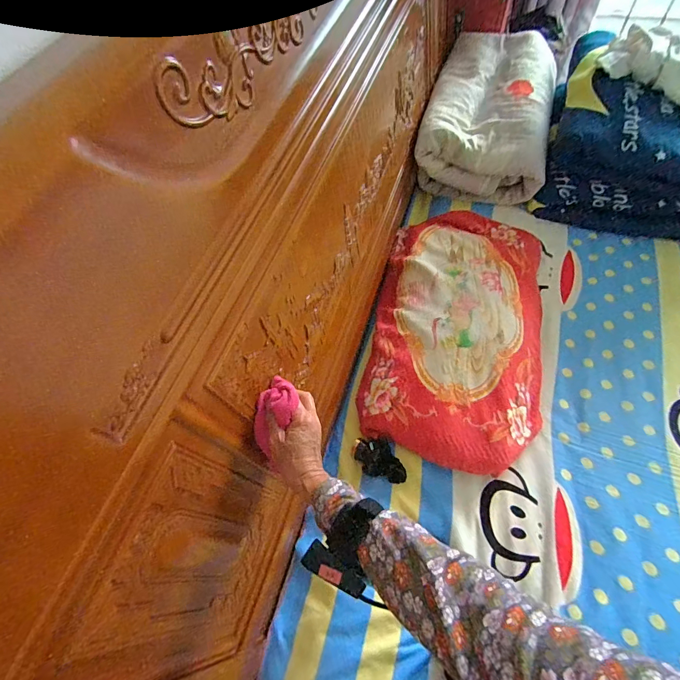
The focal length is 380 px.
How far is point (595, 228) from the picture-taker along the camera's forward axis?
103.6cm

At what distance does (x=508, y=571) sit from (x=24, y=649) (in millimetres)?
697

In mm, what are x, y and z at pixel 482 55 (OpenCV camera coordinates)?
(428, -852, 1131)

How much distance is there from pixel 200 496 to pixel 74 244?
0.286 metres

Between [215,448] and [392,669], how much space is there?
49.6cm

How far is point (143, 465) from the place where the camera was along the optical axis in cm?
32.5

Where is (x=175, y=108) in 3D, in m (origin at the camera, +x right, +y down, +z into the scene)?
(-0.127, -0.179, 0.292)

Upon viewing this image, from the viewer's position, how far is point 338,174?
0.599 meters

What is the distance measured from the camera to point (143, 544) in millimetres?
345

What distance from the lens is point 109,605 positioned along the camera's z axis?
0.318 metres

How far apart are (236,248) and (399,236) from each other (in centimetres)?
71.5

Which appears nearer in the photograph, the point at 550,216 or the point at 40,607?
the point at 40,607

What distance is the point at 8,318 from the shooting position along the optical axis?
0.224 meters

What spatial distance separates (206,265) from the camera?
1.143ft

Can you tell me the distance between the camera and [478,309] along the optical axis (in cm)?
82.9

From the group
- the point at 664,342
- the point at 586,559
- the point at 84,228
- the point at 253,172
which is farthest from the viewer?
the point at 664,342

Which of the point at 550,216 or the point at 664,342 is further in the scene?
the point at 550,216

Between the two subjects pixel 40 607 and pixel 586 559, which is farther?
pixel 586 559

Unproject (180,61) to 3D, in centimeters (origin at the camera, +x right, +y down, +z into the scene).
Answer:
(-12.4, -21.7, 29.4)

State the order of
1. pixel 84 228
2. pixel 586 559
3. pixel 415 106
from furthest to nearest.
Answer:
1. pixel 415 106
2. pixel 586 559
3. pixel 84 228

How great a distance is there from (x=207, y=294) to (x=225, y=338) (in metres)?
0.061

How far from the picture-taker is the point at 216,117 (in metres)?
0.332

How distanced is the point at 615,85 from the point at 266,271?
99.4 cm
